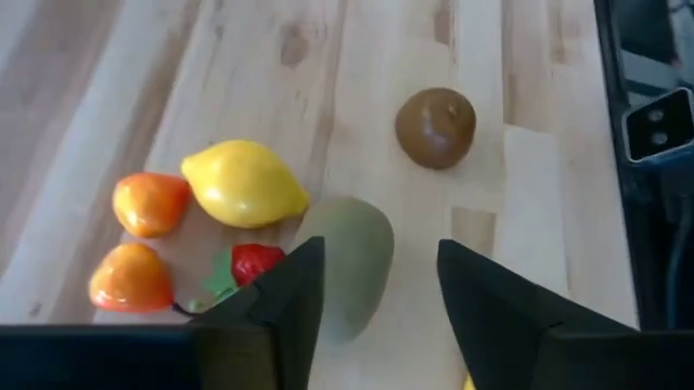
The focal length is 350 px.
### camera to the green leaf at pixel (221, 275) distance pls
approx. 158 mm

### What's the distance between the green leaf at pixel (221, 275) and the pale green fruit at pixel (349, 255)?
approx. 59 mm

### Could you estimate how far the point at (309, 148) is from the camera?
approx. 214 mm

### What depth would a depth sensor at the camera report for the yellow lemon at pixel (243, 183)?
approx. 164 mm

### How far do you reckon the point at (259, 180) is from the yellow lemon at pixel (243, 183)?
approx. 8 mm

